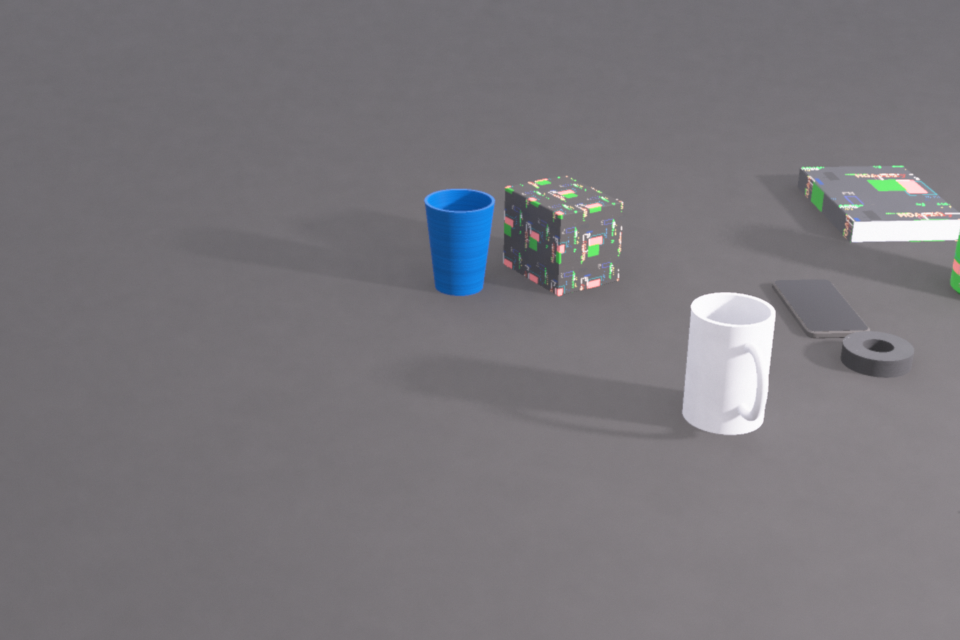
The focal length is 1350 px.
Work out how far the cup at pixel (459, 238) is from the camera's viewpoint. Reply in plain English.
The camera's distance to the cup at pixel (459, 238) comes out to 1.51 meters.
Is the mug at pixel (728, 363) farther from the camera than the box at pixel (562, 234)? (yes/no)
no
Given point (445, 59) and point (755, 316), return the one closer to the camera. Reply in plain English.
Checking point (445, 59) against point (755, 316), the one with less depth is point (755, 316).
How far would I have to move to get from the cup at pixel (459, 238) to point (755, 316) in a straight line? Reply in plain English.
The 3D distance between the cup at pixel (459, 238) and point (755, 316) comes to 0.38 meters.
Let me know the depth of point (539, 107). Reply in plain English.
Point (539, 107) is at a depth of 2.28 meters.
